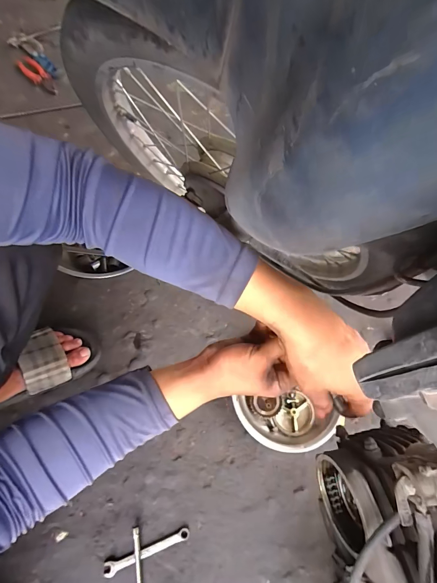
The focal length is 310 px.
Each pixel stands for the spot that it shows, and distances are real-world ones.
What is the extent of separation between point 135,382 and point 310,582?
1.527 feet

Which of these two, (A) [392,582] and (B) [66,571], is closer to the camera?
(A) [392,582]

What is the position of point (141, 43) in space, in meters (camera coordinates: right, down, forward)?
(-0.062, -0.200, 0.254)

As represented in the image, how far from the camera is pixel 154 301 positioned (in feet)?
2.29

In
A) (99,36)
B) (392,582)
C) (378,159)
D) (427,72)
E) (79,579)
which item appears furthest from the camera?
(79,579)

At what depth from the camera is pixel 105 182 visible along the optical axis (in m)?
0.26

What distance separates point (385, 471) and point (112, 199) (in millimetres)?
318

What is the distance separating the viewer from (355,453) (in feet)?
0.92

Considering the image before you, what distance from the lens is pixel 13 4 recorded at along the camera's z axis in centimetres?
93.4

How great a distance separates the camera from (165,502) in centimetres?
54.3

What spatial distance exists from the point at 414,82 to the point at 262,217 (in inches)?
4.11

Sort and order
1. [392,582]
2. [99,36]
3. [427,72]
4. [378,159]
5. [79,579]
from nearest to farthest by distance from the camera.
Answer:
[427,72] < [378,159] < [392,582] < [99,36] < [79,579]

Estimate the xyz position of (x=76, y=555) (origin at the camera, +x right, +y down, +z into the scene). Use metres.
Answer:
(-0.227, 0.423, 0.503)

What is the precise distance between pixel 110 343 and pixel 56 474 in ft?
1.13

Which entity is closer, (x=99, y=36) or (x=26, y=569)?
(x=99, y=36)

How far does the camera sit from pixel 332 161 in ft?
0.35

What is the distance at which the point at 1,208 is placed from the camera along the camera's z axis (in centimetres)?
23.3

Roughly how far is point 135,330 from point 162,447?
233mm

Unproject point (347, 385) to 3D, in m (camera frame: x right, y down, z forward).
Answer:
(0.110, 0.081, 0.269)

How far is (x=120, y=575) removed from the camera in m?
0.49

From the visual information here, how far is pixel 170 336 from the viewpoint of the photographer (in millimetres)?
665

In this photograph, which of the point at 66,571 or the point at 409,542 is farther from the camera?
the point at 66,571

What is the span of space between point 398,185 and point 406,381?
2.83 inches
